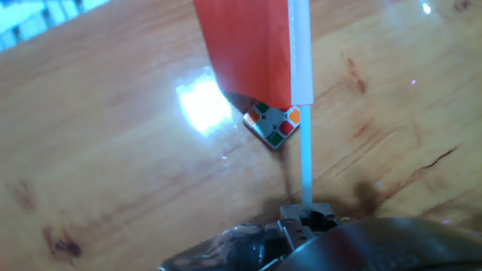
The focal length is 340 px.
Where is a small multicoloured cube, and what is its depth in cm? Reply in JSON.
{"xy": [273, 123], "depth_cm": 40.4}
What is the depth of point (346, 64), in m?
0.464
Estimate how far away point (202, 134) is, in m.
0.455
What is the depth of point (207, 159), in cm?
45.5
